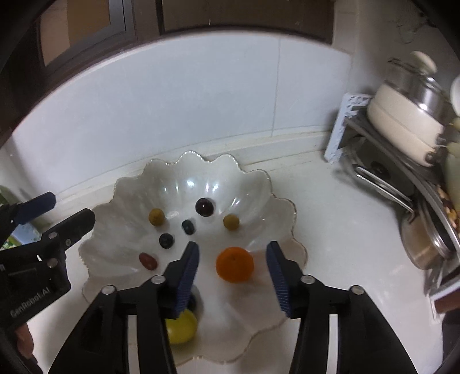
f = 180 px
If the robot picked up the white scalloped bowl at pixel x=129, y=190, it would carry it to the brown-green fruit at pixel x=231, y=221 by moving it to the right in the frame.
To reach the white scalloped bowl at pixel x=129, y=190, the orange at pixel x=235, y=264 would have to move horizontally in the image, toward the left.
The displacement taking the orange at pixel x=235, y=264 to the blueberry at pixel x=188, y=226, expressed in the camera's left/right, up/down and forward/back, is 6.6 cm to the left, 3.4 cm up and 5.9 cm forward.
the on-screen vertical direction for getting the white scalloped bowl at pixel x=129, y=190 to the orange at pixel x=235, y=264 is down
